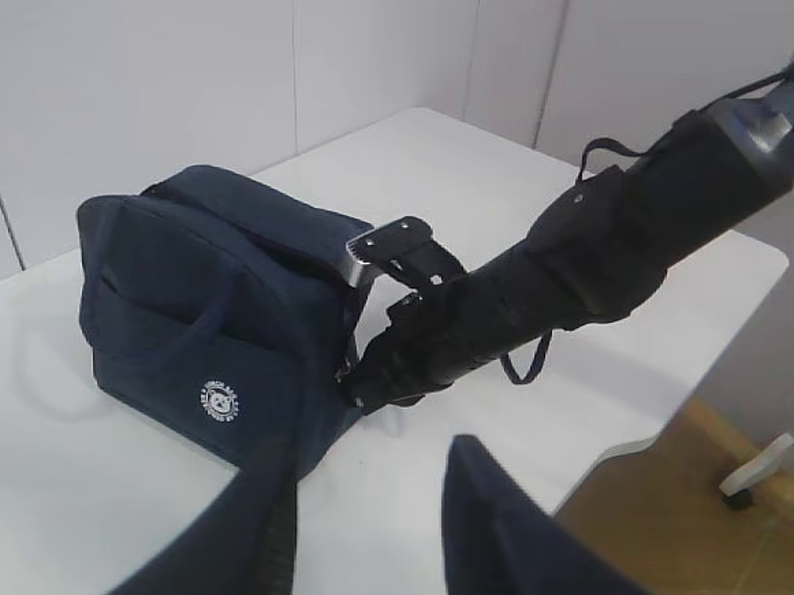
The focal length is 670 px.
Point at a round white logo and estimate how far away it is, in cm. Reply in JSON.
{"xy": [217, 397], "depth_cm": 48.4}
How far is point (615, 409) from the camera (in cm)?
61.1
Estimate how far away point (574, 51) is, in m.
1.34
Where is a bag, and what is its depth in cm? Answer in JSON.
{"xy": [222, 311], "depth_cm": 43.7}
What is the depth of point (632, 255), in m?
0.36
